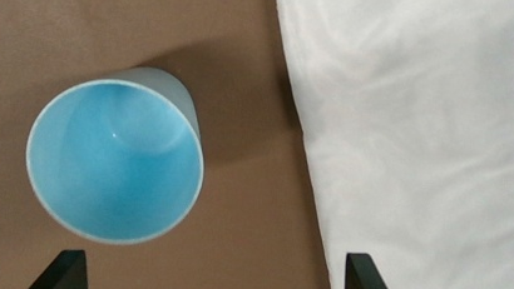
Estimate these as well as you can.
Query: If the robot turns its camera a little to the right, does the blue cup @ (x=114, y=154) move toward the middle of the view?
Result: No.
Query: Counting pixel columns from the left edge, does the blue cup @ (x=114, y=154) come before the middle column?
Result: Yes.
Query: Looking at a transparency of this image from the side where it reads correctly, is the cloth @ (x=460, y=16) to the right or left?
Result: Right.
